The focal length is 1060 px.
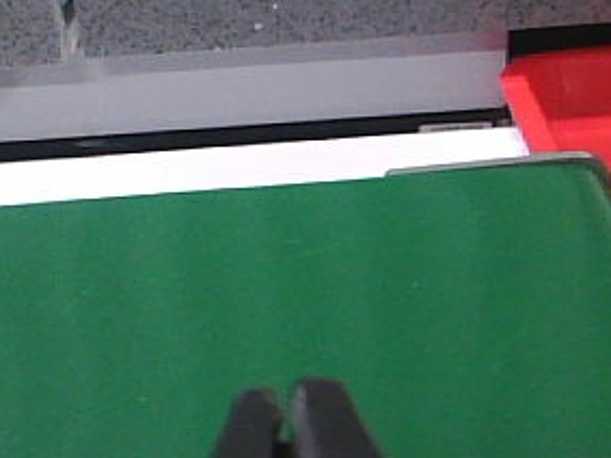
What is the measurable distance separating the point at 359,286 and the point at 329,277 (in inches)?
0.41

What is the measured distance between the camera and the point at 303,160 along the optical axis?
21.58 inches

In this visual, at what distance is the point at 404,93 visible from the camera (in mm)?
560

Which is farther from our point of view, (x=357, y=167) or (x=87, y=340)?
(x=357, y=167)

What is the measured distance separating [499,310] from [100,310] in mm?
121

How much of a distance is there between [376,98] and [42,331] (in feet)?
0.94

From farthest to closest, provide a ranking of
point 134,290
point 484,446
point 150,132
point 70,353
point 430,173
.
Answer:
point 150,132, point 430,173, point 134,290, point 70,353, point 484,446

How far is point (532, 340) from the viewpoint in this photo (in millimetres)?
300

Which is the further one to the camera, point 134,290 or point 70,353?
point 134,290

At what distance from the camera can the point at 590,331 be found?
302mm

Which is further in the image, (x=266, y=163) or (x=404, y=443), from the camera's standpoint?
(x=266, y=163)

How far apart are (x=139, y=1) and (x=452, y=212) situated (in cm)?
23.3

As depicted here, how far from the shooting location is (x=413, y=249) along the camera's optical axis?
0.34 meters

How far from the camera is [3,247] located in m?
0.36

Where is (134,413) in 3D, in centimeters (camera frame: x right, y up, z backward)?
(-4.6, -4.9, -28.6)

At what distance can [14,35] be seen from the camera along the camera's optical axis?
1.721 ft

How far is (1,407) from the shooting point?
0.959 feet

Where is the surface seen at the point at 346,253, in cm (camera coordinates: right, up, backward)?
(1.3, -0.8, -34.4)

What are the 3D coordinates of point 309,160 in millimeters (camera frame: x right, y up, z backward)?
(2, 35, -547)

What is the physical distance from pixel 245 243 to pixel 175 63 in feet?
0.72

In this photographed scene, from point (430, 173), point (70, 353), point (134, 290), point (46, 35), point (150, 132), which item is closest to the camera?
point (70, 353)

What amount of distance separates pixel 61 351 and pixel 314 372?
76 millimetres

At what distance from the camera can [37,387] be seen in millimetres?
298
